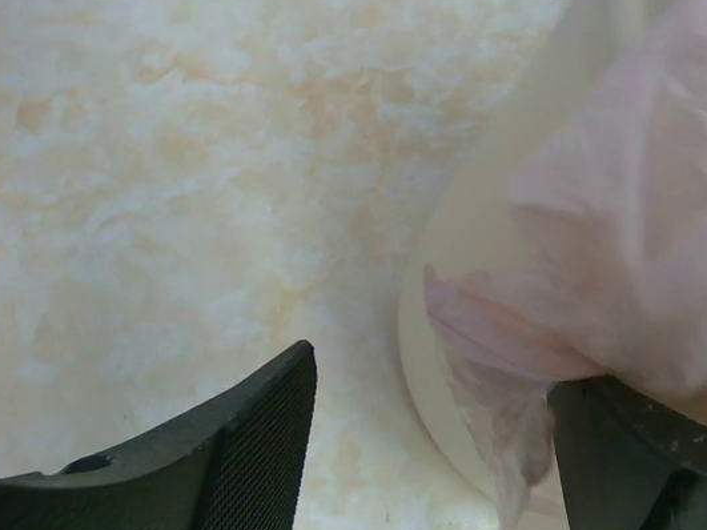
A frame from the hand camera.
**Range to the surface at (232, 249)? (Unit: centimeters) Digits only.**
32.0

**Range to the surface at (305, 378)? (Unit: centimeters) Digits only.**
14.0

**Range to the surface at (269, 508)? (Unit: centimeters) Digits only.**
11.0

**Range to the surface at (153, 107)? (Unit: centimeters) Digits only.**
33.9

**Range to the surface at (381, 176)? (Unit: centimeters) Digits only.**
35.3

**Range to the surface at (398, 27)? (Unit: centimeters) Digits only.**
39.3

